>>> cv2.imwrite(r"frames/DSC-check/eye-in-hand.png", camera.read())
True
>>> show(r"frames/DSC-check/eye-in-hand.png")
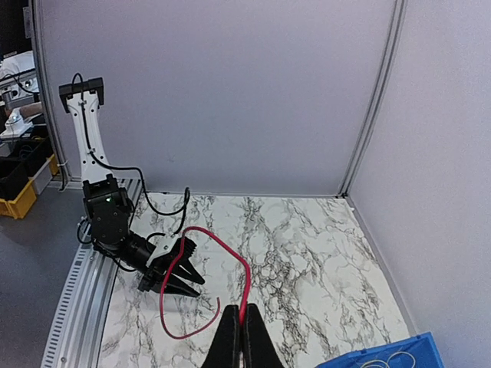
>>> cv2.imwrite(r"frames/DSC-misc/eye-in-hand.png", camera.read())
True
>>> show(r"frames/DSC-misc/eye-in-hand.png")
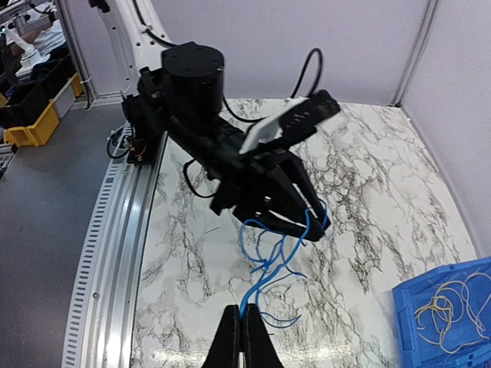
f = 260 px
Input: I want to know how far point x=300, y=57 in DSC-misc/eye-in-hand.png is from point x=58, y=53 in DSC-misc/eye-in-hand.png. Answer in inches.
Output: Looks like 31.9 in.
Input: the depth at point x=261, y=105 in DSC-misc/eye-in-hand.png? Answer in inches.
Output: It's 27.7 in away.
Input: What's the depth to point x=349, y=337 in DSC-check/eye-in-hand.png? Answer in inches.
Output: It's roughly 19.2 in from the lens.
